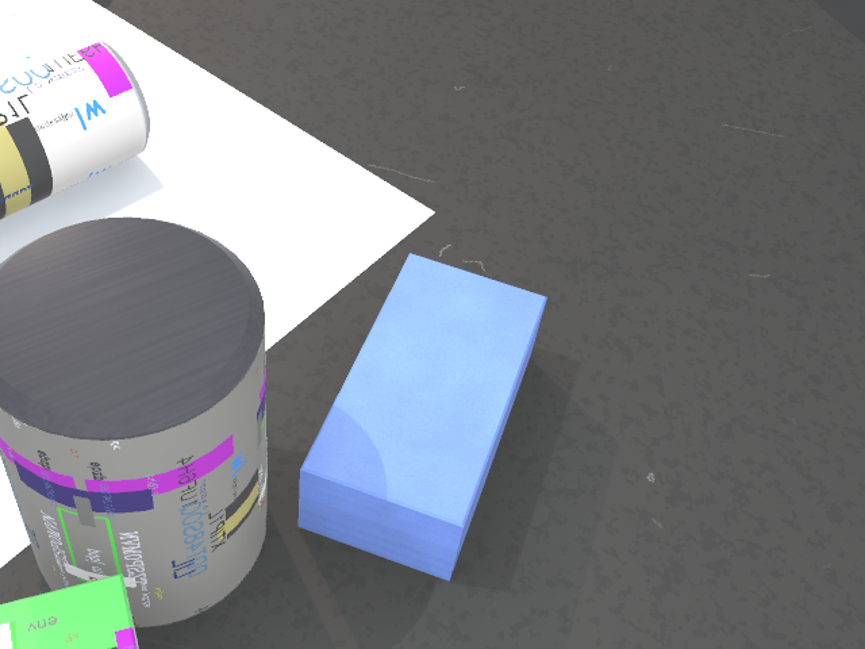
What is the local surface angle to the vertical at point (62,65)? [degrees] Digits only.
83
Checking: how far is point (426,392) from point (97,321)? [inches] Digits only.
4.9
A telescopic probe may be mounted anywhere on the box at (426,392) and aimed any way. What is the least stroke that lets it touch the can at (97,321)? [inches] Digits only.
0.4
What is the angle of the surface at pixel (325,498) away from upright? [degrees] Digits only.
0
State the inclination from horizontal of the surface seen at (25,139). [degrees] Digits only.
54
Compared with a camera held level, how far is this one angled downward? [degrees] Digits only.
49
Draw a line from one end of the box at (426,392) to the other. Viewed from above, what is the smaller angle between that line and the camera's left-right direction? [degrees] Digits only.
71
